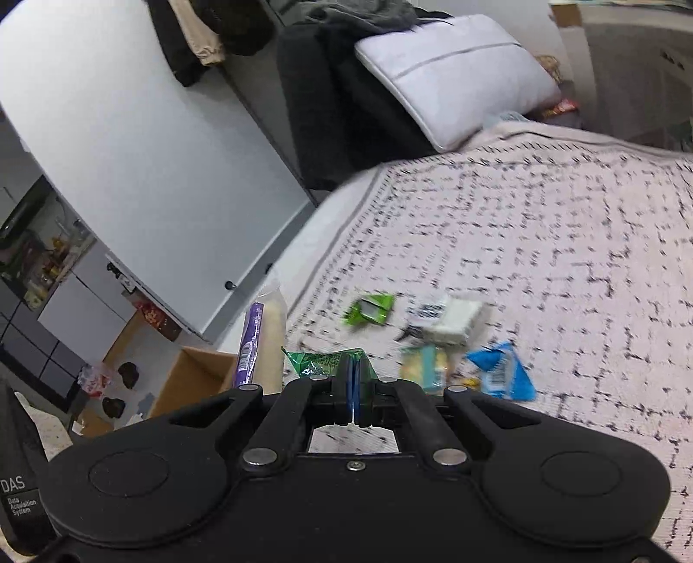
Operator: If the camera panned left, would the blue packet at [503, 374]'s distance from the centre of the view grow?
Options: yes | no
Robot: yes
Operator: If the camera rolled a half turn around its lens axis, which side of the image would the white pillow at [454, 73] be on, left or right?
Options: left | right
Robot: left
Operator: If the photo were cut vertically halfway between the small green packet at [370, 309] and the blue packet at [503, 374], would the small green packet at [370, 309] be on the left or right piece?
Options: left | right
Robot: left
